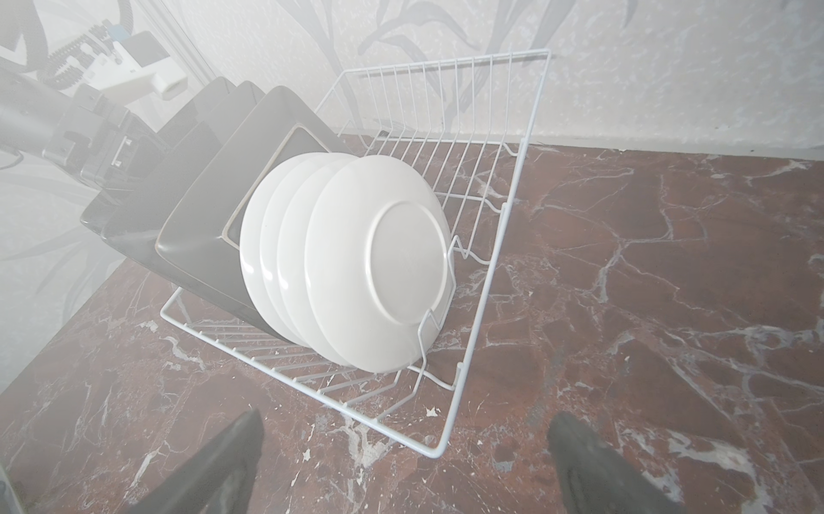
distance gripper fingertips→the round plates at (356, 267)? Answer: 15.5 cm
